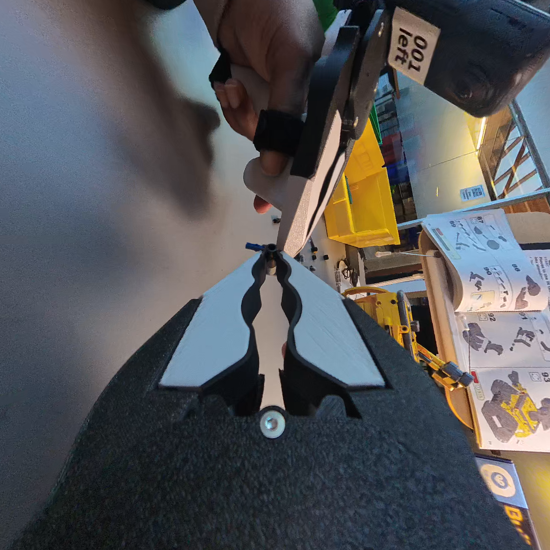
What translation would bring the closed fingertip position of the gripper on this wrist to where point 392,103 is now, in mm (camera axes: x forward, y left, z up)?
(4422, -2331, 3390)

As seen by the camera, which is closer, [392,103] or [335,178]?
[335,178]

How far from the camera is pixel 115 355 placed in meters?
0.117

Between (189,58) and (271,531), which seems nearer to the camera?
(271,531)

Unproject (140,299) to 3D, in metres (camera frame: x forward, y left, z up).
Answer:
(0.131, 0.077, -0.014)

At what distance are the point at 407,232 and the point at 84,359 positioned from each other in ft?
15.911

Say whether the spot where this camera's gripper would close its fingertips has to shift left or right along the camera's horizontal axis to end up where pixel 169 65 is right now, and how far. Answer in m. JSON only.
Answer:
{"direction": "left", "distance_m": 0.081}

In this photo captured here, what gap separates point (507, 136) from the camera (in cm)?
367.4

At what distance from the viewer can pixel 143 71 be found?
0.157m

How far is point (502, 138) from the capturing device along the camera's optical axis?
3714mm

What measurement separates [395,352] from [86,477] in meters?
0.082

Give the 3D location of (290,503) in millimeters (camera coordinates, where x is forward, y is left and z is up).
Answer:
(41, -3, -40)

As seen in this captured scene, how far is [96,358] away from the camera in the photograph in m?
0.110

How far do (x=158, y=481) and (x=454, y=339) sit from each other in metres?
0.419

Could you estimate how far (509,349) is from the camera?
33.8 centimetres

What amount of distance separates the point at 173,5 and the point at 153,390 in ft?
0.918

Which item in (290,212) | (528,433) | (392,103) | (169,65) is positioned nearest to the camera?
(290,212)

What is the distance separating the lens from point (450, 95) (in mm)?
145

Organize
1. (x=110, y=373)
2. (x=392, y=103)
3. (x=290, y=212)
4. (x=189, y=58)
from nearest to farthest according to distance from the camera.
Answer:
(x=110, y=373), (x=290, y=212), (x=189, y=58), (x=392, y=103)

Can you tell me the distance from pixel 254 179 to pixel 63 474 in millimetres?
170

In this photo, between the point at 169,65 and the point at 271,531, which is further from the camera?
the point at 169,65

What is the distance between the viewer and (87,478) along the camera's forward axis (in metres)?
0.047

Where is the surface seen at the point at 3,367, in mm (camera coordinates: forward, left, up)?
(86, 101, -35)

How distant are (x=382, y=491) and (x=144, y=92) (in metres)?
0.225

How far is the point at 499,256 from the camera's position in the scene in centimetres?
36.1

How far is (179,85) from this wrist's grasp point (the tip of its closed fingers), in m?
0.158

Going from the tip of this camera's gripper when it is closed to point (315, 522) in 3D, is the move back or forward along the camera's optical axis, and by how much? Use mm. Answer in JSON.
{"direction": "back", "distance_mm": 114}
